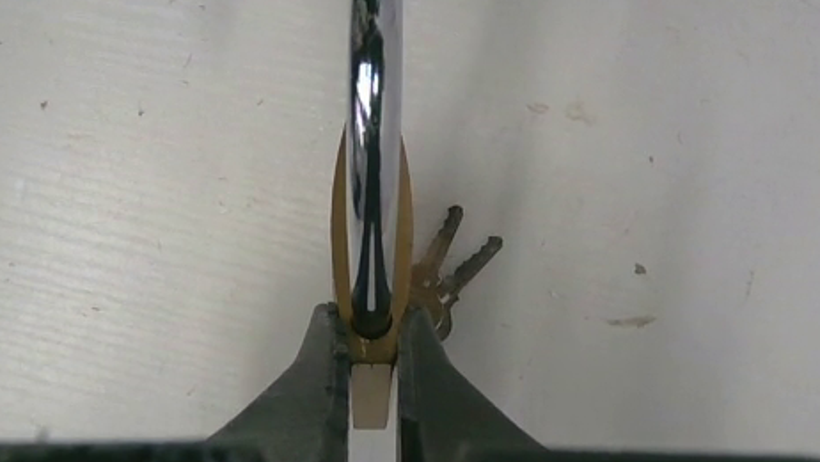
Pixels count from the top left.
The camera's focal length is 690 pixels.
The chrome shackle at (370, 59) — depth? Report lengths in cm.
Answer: I'd say 10.5cm.
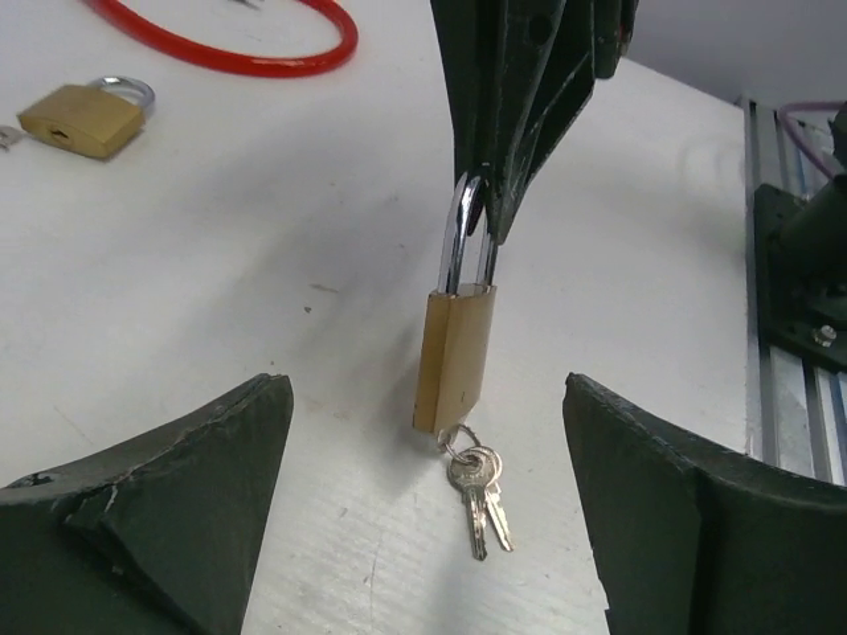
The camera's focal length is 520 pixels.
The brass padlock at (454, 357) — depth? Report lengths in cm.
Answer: I'd say 19.0cm.
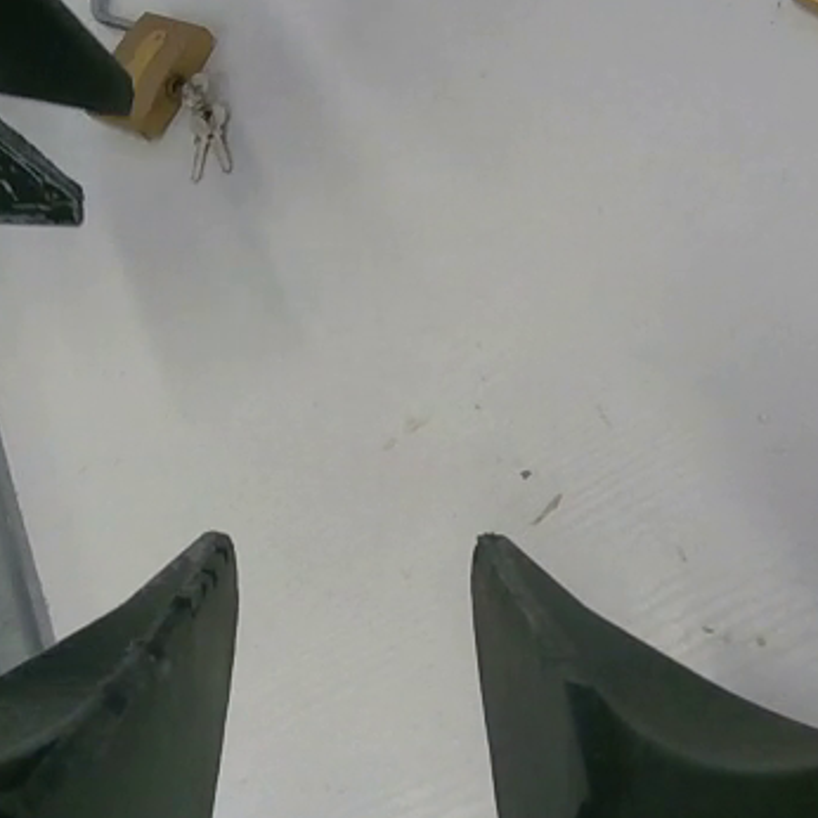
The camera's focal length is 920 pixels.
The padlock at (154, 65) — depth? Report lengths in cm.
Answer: I'd say 48.5cm.
